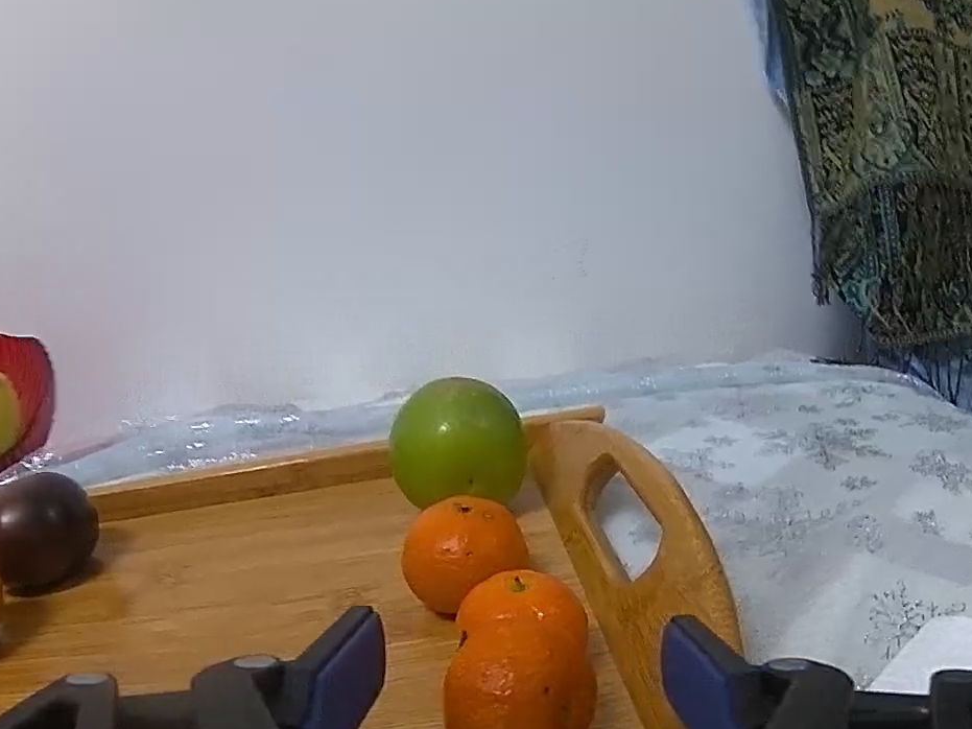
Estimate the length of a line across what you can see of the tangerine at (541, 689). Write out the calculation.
Real size ~ 3.6 cm
Edge pixels: (443, 704), (595, 682)
Size in the image = sqrt((595 - 443)**2 + (704 - 682)**2) = 154 px
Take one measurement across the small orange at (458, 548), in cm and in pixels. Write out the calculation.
Real size ~ 4.1 cm
Edge pixels: (407, 583), (511, 513)
Size in the image = sqrt((511 - 407)**2 + (583 - 513)**2) = 125 px
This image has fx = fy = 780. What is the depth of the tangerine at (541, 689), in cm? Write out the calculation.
Depth = focal length * real size / size in the image = 780 * 3.6 / 154 = 18.2 cm
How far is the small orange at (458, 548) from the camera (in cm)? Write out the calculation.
Depth = focal length * real size / size in the image = 780 * 4.1 / 125 = 25.6 cm
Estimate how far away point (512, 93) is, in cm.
66.8
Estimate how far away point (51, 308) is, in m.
0.67
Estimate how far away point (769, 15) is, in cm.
64.0
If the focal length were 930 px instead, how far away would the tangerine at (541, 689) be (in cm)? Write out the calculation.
Depth = focal length * real size / size in the image = 930 * 3.6 / 154 = 21.7 cm
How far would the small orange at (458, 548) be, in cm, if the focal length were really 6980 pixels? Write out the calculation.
Depth = focal length * real size / size in the image = 6980 * 4.1 / 125 = 228.9 cm
